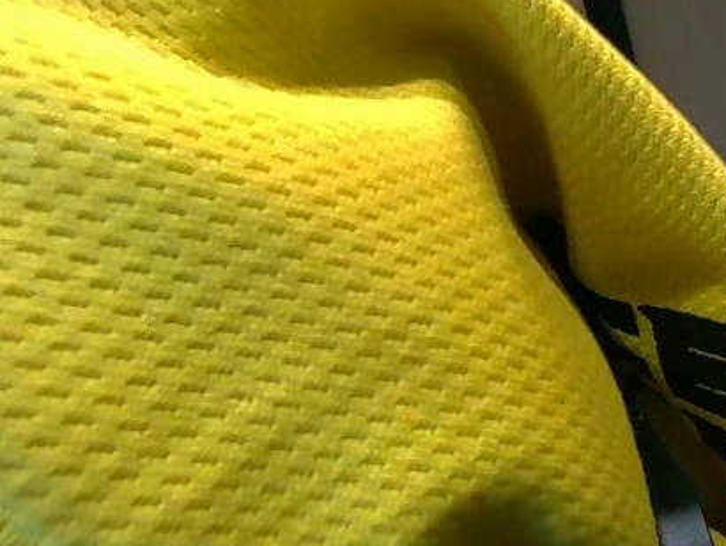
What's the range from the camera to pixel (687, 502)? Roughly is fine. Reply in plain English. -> Close to 3 in.
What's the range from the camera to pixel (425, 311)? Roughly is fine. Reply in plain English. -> Close to 2 in.
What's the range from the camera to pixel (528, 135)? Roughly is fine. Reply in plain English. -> Close to 3 in.
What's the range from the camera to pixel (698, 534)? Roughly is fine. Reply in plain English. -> Close to 3 in.
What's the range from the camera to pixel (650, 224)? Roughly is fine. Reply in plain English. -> Close to 3 in.
